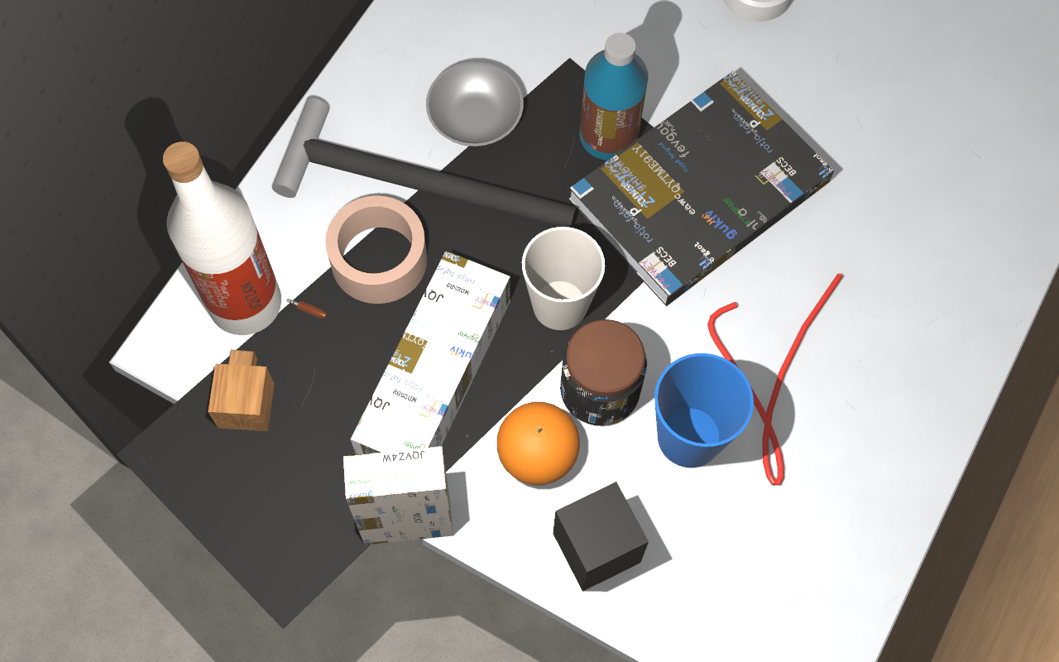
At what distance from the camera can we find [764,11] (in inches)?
61.33

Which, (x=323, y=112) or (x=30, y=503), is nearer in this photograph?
(x=323, y=112)

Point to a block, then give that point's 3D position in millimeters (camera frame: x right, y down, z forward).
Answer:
(599,536), at (64, 187, 1264)

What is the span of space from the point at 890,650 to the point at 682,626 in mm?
480

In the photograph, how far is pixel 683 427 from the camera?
1390 mm

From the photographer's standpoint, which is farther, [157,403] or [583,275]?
[157,403]

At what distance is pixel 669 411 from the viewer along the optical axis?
4.549ft

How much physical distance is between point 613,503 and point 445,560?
28.36 inches

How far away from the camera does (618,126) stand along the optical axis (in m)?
1.441

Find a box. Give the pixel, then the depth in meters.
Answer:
[399, 495], 1.196 meters

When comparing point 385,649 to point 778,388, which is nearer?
point 778,388

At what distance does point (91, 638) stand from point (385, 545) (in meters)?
0.418

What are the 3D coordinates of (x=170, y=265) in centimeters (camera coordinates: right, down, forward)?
(-46.3, -8.5, 179.2)

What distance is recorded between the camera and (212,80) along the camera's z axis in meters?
1.656

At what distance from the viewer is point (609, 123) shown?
1.437 metres

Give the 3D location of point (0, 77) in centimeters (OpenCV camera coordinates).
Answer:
(-48.8, -23.4, 128.1)

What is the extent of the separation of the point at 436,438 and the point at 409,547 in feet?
2.143

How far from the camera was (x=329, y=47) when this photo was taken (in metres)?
1.919

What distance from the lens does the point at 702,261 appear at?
143.4 cm
